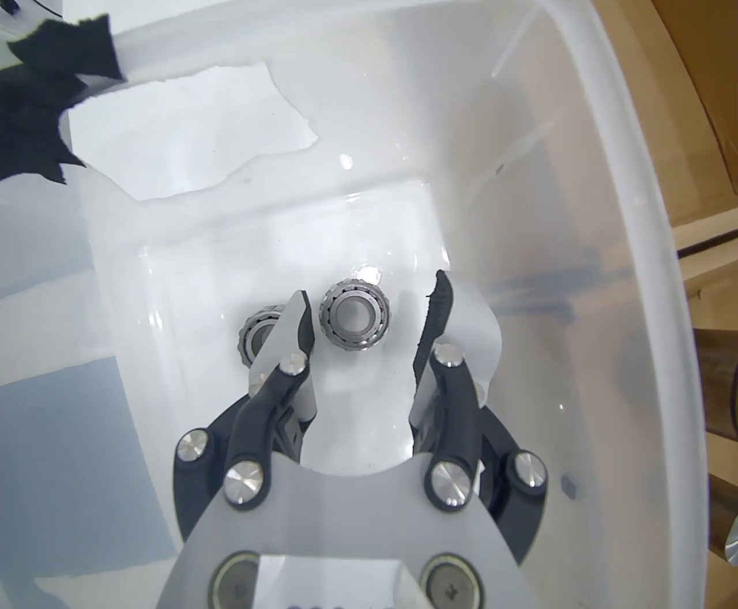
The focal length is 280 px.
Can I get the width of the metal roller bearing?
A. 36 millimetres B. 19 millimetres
A.
